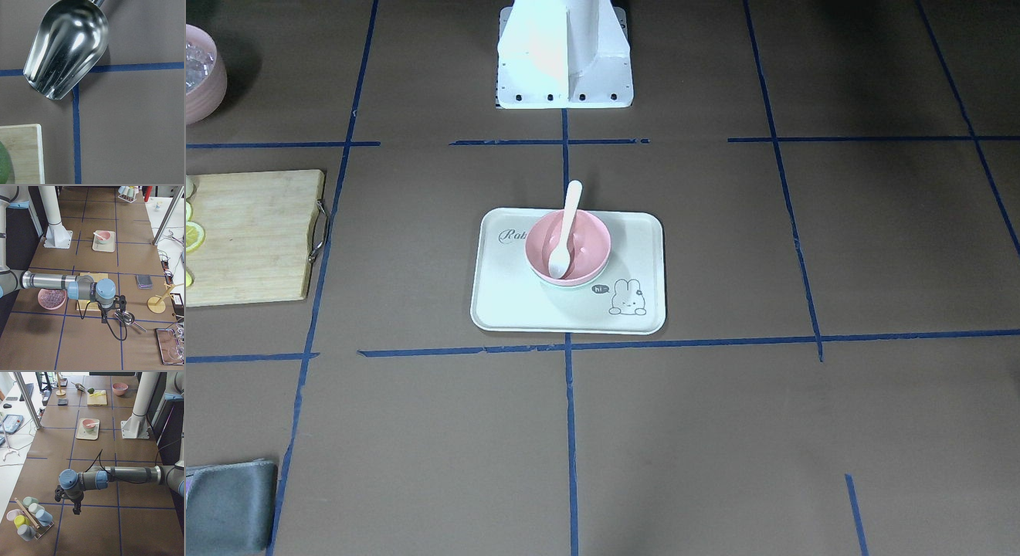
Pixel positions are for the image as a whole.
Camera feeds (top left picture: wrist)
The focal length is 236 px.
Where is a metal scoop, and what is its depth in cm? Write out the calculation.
Location: (65, 53)
Edge pixels: (45, 14), (107, 45)
Size in pixels = sqrt((107 - 45)**2 + (45 - 14)**2) = 69 px
Actual size ~ 9.6 cm
Distance from the camera = focal length * actual size / size in pixels = 236 * 9.6 / 69 = 32.8 cm
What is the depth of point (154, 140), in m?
0.35
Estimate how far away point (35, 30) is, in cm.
36.8
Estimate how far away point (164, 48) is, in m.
0.35
